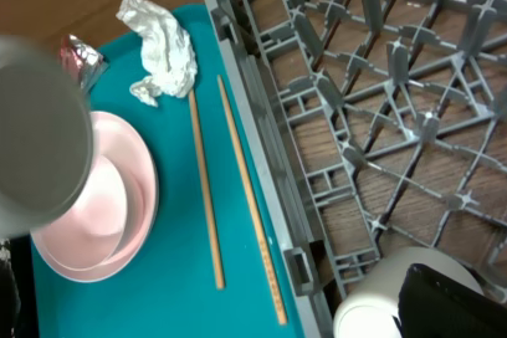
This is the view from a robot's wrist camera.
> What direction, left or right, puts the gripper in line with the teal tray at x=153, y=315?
left
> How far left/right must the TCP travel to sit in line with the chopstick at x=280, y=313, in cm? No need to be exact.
Close to 6 cm to the right.
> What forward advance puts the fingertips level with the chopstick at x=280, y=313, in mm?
Something like 182 mm.
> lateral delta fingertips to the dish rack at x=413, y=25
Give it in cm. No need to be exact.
17 cm to the right to line up with the dish rack at x=413, y=25.
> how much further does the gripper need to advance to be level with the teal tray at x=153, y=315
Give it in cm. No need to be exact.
About 22 cm.
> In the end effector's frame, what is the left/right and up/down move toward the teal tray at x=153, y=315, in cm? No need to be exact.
To center the teal tray at x=153, y=315 on the tool axis, the gripper moves 6 cm to the left and 26 cm down.
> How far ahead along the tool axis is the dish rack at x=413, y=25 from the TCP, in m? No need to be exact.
Around 0.28 m forward.
